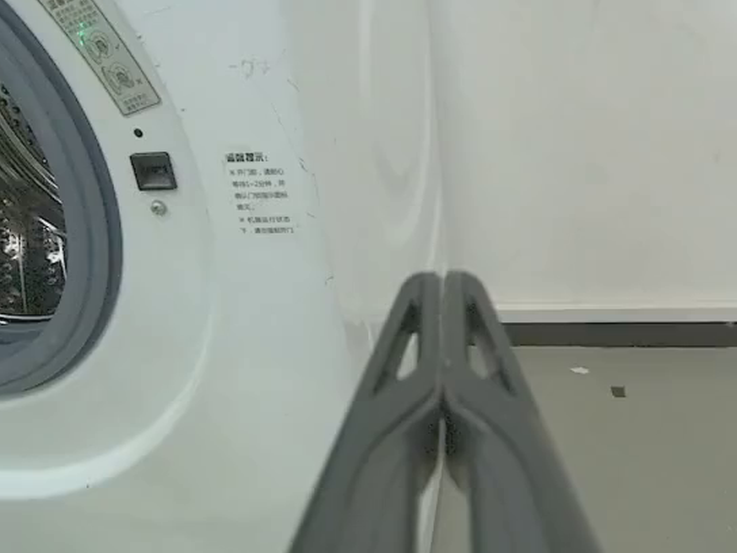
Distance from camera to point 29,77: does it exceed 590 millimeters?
No
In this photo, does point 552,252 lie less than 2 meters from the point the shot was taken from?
Yes
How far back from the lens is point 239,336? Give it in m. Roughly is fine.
Roughly 0.41 meters.
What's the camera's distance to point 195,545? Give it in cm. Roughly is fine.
Point 195,545 sits about 52 centimeters away.
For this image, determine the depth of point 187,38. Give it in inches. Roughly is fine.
Its depth is about 13 inches.
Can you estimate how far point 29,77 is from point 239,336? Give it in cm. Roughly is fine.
Estimated: 18 centimeters.
